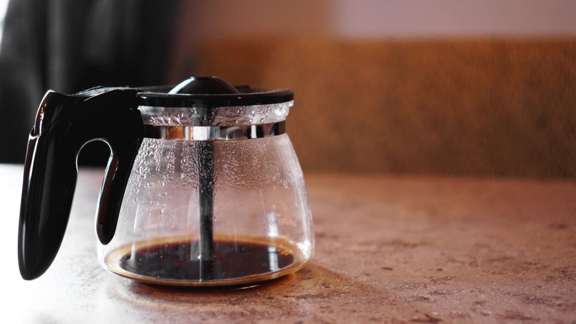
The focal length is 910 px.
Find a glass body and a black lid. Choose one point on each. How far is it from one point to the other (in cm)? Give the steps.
Glass body: at (237, 215), depth ≈ 60.8 cm
Black lid: at (210, 94), depth ≈ 59.5 cm
Difference across the image ≈ 8.2 cm
Depth difference = 60.8 - 59.5 = 1.3 cm
Total distance = √(difference across the image² + depth difference²) = √(8.2² + 1.3²) = 8.3 cm
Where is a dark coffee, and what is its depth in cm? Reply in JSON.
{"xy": [201, 269], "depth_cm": 59.7}
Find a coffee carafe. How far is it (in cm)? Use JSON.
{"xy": [172, 183], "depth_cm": 60.4}
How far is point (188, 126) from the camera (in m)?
0.590
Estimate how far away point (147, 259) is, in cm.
60.5
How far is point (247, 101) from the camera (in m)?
0.585
